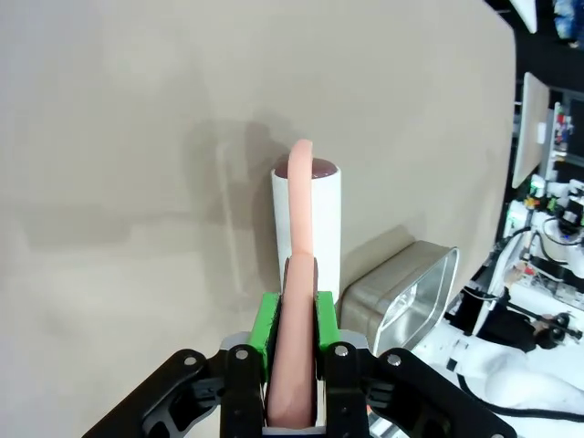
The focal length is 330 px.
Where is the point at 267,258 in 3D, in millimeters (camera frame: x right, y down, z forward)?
(-18, 26, 244)

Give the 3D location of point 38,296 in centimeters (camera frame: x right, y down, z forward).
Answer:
(-13.6, 3.9, 13.8)

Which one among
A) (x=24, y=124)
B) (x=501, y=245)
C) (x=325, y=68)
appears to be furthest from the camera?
(x=501, y=245)

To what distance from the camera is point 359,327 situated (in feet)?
1.000

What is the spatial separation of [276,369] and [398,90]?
0.284 meters

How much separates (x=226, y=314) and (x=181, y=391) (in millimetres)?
145

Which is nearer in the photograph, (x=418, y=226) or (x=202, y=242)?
(x=202, y=242)

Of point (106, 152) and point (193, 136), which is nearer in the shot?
point (106, 152)

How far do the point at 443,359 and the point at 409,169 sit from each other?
644 mm

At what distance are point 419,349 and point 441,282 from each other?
19.37 inches

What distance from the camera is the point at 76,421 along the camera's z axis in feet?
0.541

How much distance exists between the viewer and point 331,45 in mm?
226

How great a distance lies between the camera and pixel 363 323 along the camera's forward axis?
0.980ft

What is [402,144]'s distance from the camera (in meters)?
0.328

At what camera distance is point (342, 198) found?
284mm

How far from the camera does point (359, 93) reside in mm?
261

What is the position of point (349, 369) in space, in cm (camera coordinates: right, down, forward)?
(1.8, 4.5, 9.5)

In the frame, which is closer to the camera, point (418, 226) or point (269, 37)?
point (269, 37)

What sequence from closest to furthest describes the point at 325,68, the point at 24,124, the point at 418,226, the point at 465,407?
the point at 465,407, the point at 24,124, the point at 325,68, the point at 418,226

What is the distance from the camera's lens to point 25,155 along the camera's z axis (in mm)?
119

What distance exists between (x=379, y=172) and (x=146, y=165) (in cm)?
22.0

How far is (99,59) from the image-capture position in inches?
5.14

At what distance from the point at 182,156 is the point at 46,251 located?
0.305ft
